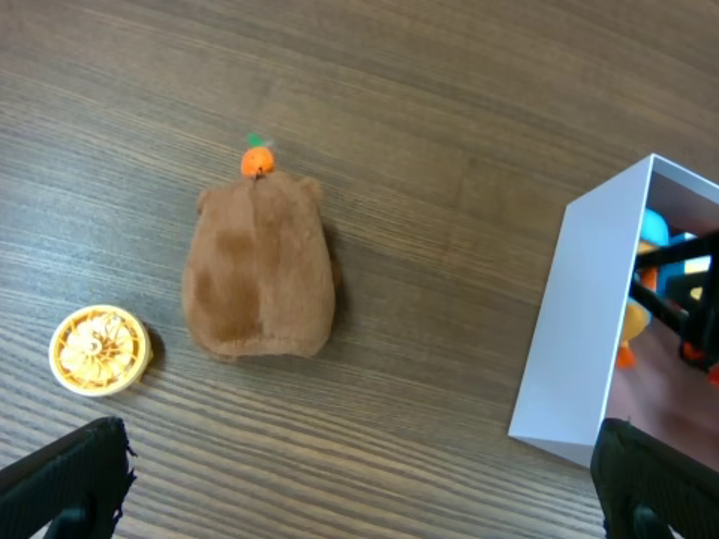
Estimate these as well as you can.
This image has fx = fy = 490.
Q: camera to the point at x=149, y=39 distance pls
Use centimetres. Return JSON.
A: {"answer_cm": 35.2}
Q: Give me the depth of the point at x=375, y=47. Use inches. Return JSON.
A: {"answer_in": 15.5}
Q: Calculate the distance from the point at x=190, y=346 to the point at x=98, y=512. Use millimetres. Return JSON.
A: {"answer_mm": 227}
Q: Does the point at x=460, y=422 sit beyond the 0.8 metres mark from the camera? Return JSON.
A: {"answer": false}
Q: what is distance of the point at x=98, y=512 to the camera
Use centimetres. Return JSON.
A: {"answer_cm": 8.5}
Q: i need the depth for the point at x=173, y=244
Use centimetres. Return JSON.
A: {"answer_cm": 31.8}
